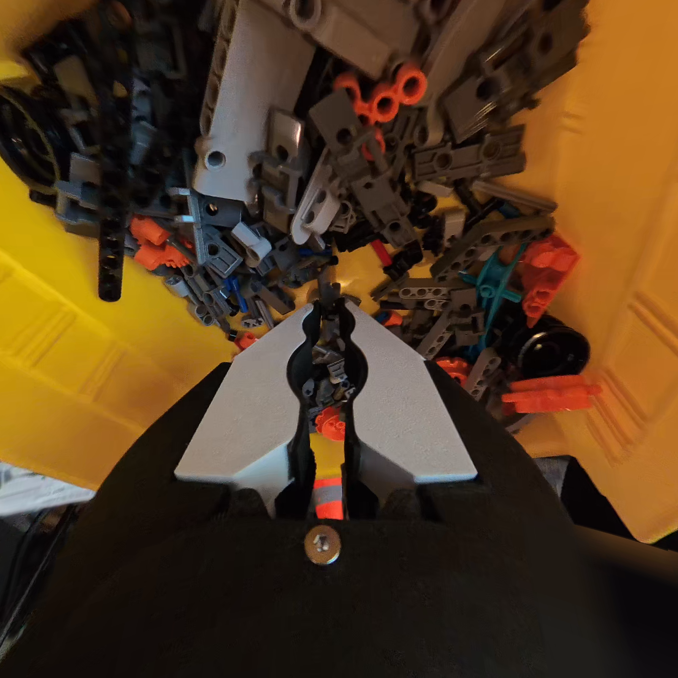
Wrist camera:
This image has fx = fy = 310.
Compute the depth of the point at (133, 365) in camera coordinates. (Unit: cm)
Around 13.5cm.
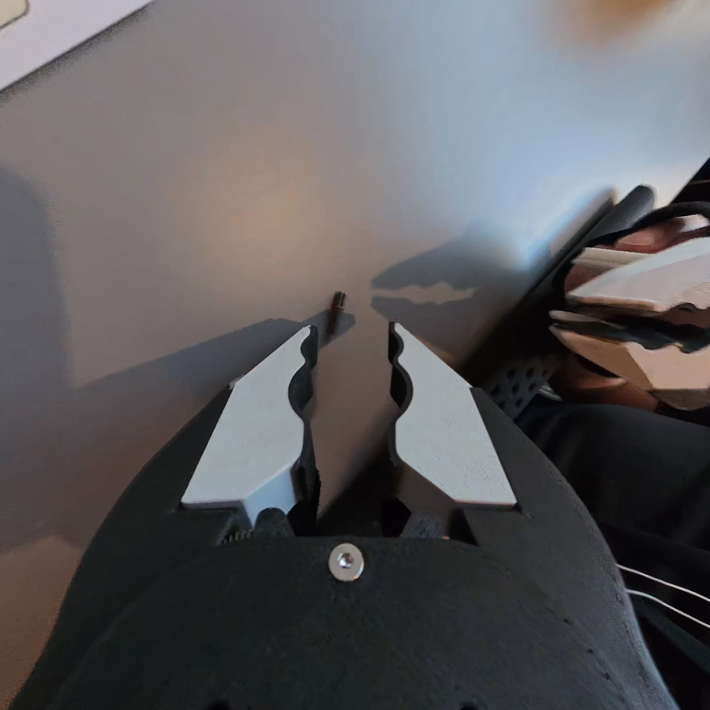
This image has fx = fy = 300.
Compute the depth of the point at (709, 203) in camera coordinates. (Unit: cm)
Around 13.4cm.
